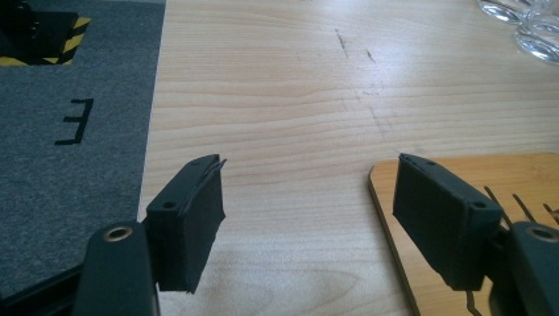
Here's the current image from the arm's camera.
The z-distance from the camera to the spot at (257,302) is 12.2 centimetres.
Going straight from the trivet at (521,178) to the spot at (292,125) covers 14.1 centimetres.
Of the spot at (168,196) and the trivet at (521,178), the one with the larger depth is the trivet at (521,178).
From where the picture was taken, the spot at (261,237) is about 13.9 centimetres away.
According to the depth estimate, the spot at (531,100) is 23.2 centimetres from the camera.
